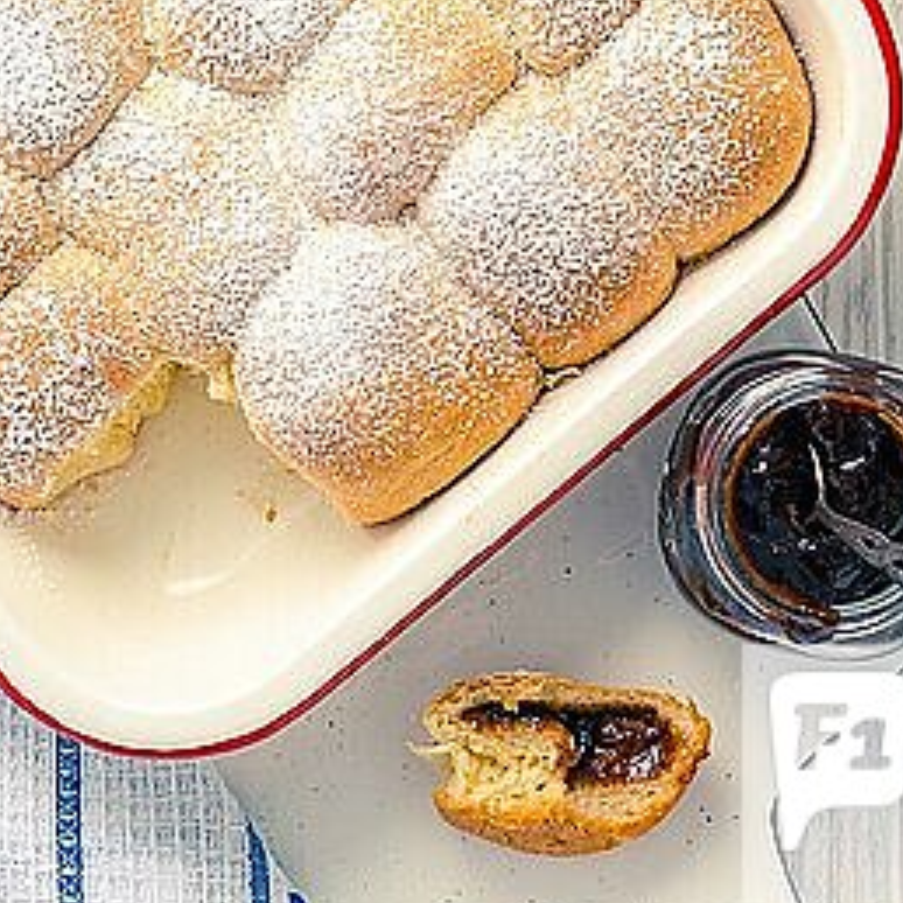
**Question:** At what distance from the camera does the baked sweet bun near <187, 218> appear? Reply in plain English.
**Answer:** 0.941 m, roughly.

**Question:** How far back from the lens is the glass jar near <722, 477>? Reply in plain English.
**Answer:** 0.971 m from the camera.

